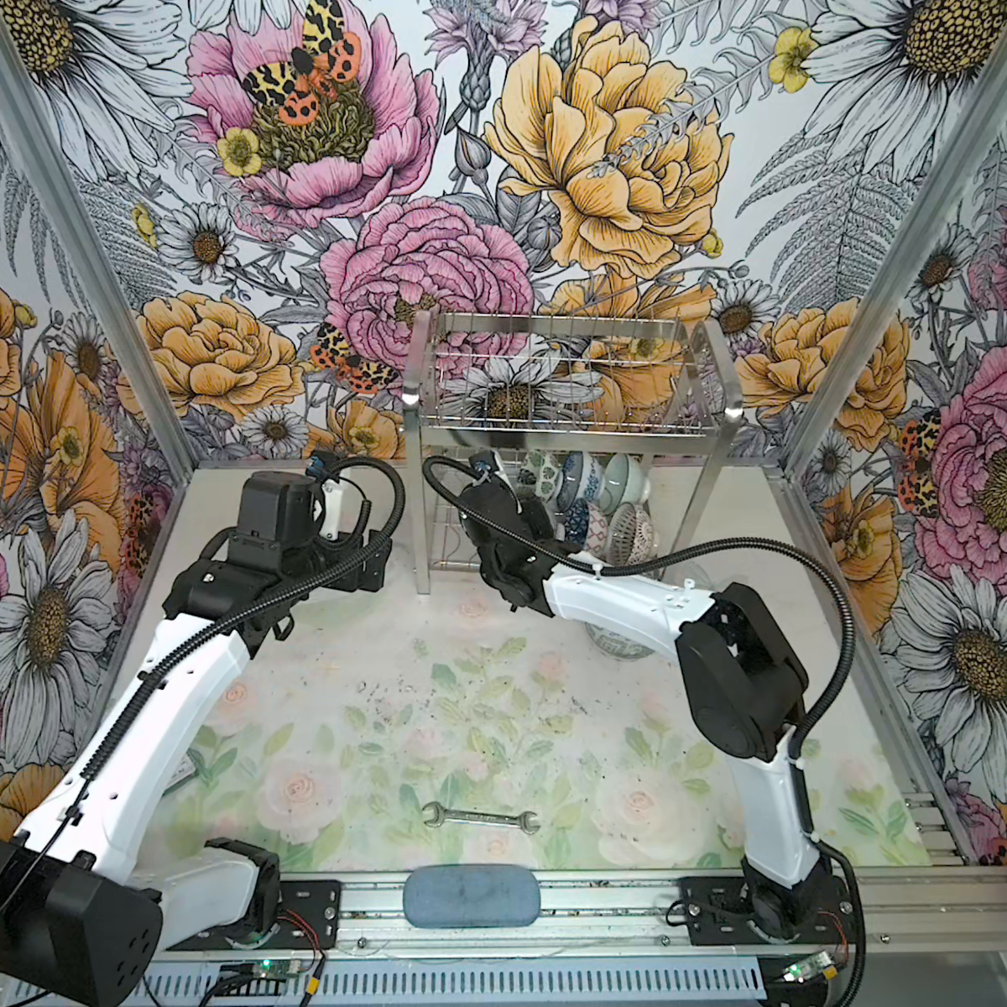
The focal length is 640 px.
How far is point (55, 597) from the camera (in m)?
0.872
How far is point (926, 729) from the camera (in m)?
0.937
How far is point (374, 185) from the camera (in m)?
0.882
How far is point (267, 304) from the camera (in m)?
1.002
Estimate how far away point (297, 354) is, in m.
1.081
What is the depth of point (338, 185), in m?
0.879
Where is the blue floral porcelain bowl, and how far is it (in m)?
(592, 472), 1.054 m
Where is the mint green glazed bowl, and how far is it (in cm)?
(624, 480), 105.2 cm
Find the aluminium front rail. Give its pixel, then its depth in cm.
(905, 911), 78.3 cm
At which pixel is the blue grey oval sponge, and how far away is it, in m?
(434, 897), 0.745 m
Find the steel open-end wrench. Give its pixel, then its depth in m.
(441, 813), 0.822 m
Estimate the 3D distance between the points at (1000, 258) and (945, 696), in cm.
58.9
